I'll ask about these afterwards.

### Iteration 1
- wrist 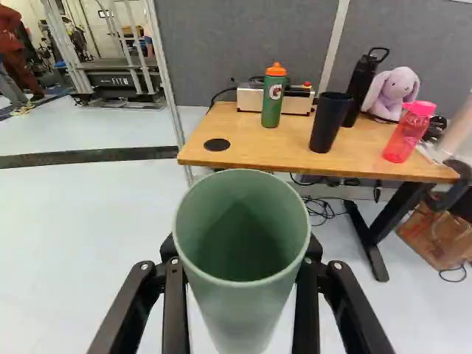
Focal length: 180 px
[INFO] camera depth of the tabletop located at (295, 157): 55.8 centimetres
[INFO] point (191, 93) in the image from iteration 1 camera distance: 102.2 centimetres

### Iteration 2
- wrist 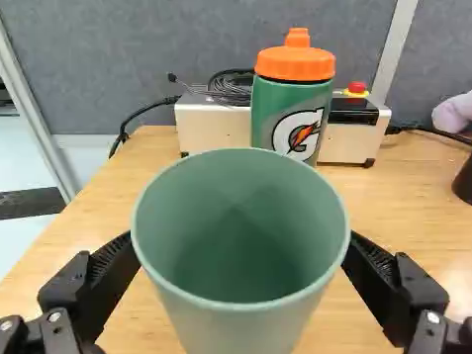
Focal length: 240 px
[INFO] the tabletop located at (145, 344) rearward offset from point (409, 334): 10.3 centimetres

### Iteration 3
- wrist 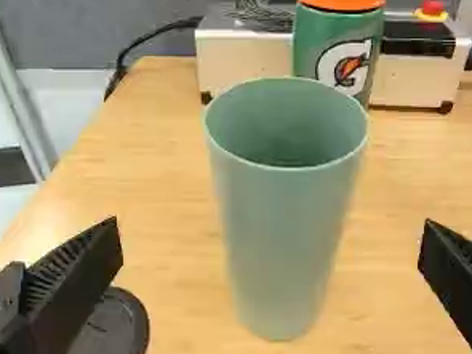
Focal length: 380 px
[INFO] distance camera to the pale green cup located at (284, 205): 18.2 centimetres
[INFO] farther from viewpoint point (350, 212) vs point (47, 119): point (47, 119)
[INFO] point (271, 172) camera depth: 16.9 centimetres
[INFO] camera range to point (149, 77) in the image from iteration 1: 243.8 centimetres
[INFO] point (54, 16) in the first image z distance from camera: 227.6 centimetres
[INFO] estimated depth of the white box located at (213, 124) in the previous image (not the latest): 40.4 centimetres
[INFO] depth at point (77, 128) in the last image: 84.2 centimetres
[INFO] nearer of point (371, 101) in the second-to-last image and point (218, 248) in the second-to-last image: point (218, 248) in the second-to-last image
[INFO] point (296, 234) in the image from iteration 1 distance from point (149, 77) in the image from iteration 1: 308.4 centimetres
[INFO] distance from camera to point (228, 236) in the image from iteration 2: 16.3 centimetres
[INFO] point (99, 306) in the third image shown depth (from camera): 31.1 centimetres
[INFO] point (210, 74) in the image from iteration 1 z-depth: 95.5 centimetres
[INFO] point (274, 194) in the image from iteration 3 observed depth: 17.8 centimetres
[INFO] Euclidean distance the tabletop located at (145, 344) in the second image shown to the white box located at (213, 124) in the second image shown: 31.0 centimetres
